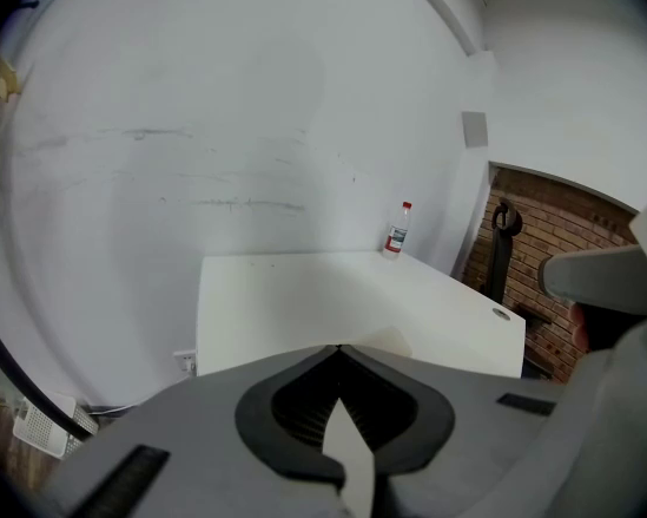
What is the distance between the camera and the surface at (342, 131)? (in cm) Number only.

46.7

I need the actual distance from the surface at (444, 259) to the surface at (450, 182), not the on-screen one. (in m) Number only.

0.498

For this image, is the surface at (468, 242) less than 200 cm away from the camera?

yes

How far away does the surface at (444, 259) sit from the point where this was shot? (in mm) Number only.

1025

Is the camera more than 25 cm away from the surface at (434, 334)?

yes

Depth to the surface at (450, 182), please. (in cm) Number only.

88.3

